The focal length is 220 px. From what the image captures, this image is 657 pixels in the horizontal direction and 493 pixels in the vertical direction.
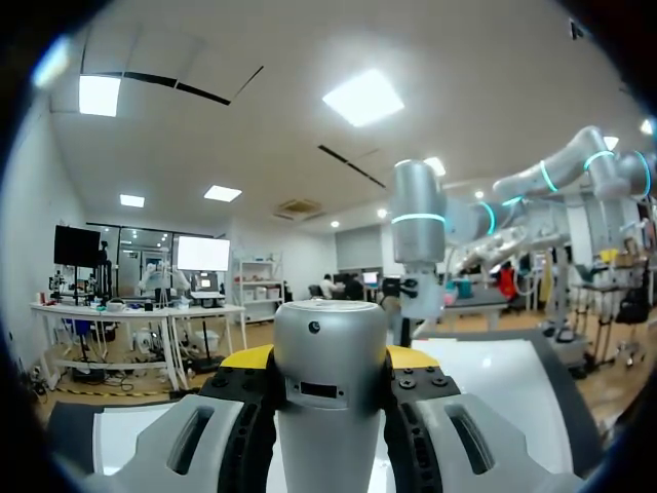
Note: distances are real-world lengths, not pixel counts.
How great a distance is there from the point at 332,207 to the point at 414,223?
4.597 metres

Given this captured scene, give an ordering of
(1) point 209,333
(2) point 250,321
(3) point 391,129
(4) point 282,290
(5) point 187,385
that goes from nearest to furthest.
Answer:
(5) point 187,385 → (3) point 391,129 → (1) point 209,333 → (2) point 250,321 → (4) point 282,290

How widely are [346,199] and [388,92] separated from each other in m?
2.919

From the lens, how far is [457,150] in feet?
8.121

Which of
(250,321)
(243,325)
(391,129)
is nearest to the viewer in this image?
(243,325)

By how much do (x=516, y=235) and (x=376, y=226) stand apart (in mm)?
4813

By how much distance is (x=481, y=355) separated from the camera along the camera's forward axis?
438 mm

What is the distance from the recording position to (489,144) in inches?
85.33

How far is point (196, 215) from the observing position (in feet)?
14.278

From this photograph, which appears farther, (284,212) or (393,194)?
(284,212)

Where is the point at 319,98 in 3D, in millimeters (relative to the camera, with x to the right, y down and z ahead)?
(-130, -1477, 1675)

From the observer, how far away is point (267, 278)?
5.281m

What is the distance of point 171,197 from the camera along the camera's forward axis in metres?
3.233

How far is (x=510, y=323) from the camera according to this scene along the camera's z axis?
2.618m

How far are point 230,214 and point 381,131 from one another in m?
3.830

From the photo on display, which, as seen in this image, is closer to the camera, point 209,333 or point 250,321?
point 209,333

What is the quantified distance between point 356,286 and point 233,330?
10.947 feet

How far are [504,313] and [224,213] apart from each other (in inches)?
255.08

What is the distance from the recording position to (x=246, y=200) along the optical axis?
13.124 feet

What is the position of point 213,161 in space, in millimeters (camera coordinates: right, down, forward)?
(-1663, -1274, 2480)

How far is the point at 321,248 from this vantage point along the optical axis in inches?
257.54

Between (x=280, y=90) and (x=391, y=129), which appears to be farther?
(x=391, y=129)

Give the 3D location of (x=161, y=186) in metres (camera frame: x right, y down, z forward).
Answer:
(-2.940, -1.157, 2.732)
